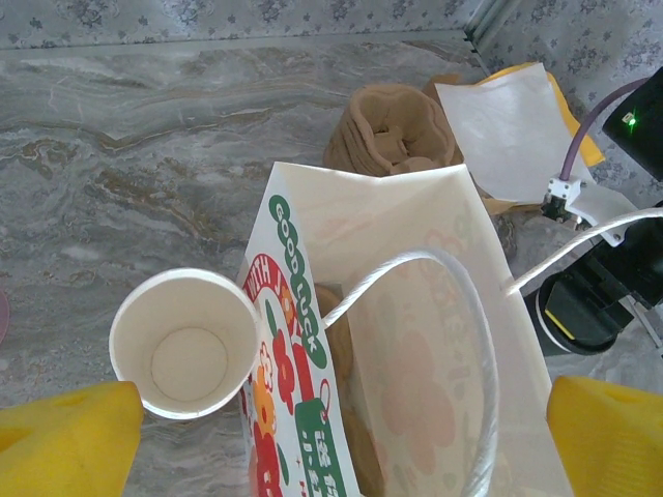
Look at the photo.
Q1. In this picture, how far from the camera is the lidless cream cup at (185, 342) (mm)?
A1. 343 mm

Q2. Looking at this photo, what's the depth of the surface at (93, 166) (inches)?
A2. 17.2 in

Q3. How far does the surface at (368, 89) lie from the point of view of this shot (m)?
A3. 0.413 m

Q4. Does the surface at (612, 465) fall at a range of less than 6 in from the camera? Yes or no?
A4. yes

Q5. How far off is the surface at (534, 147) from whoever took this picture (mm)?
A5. 596 mm

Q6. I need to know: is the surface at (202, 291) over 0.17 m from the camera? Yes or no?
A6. yes

